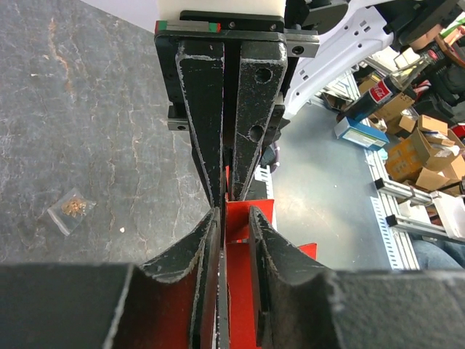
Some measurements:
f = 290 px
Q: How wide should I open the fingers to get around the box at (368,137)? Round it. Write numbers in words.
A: Six centimetres
